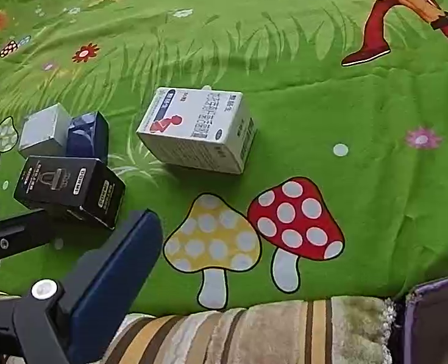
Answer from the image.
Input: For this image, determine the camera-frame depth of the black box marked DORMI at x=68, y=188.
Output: 24.9 cm
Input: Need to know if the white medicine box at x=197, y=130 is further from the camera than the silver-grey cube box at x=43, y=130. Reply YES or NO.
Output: NO
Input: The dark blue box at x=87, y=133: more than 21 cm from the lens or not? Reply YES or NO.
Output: YES
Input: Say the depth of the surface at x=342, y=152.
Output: 23.6 cm
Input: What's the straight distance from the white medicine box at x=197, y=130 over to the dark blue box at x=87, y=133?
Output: 11.4 cm
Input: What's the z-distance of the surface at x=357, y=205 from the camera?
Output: 21.6 cm
